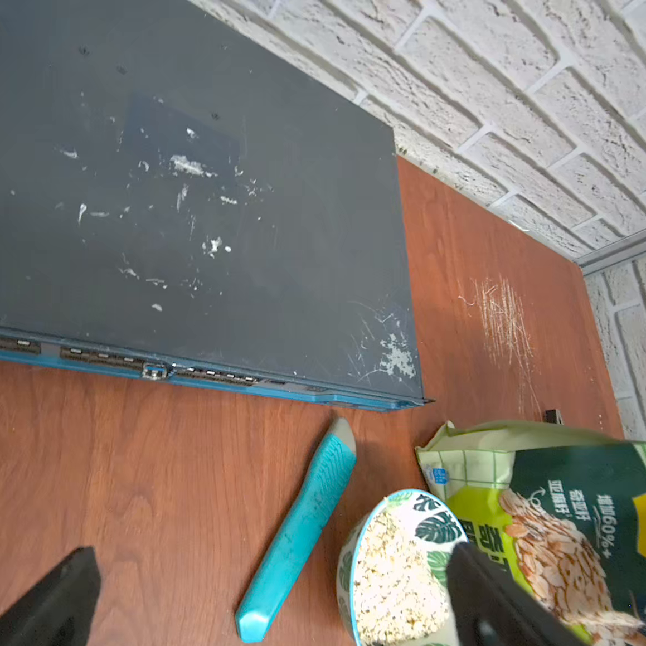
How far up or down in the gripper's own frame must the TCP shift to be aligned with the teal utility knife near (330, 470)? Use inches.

Down: 4.8in

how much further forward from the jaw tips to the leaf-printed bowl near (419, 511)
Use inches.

5.4in

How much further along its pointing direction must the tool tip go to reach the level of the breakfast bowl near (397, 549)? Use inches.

4.9in

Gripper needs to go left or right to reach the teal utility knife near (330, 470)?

Right

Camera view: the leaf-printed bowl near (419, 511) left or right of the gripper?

Right

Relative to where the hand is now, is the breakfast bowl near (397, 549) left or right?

Right

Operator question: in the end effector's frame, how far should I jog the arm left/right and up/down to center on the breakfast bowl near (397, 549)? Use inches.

Right: 3.6in / down: 6.6in

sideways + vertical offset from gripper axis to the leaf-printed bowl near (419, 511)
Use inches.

Right: 4.3in / down: 5.8in

